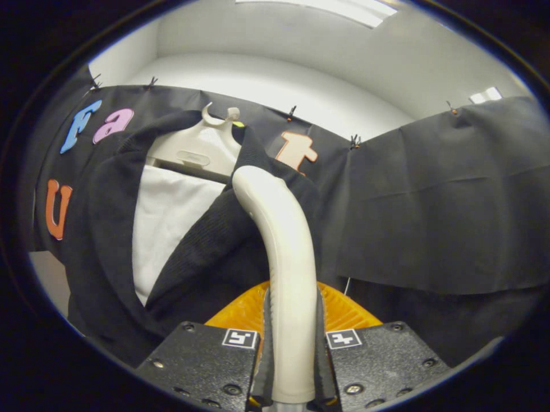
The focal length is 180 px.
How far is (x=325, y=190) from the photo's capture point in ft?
2.714

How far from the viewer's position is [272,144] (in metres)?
0.751

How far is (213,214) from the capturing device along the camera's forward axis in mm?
172

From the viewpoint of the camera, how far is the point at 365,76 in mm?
1393

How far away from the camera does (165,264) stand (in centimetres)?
15.2

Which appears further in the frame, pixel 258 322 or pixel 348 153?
pixel 348 153

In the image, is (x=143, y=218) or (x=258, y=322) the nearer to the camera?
(x=258, y=322)

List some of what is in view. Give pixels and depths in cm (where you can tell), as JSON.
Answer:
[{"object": "black knit cardigan", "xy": [200, 246], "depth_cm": 16.2}, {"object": "garment steamer", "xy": [283, 246], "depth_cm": 11.3}, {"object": "cream hanger", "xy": [200, 149]}, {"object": "white inner garment", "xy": [168, 223], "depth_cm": 18.1}]

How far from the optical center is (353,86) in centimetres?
154.1

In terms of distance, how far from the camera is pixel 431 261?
35.0cm

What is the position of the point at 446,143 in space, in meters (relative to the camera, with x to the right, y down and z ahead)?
(0.525, -0.233, 0.351)

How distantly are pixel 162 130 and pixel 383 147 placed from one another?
772 mm

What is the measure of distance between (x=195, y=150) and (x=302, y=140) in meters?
0.668

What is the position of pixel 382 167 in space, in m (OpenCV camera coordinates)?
(0.426, -0.179, 0.632)

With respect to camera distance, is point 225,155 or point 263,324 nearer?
point 263,324

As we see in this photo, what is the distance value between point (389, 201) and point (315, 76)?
5.693 ft

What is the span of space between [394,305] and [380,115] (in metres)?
2.057

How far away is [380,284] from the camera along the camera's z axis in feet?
1.773
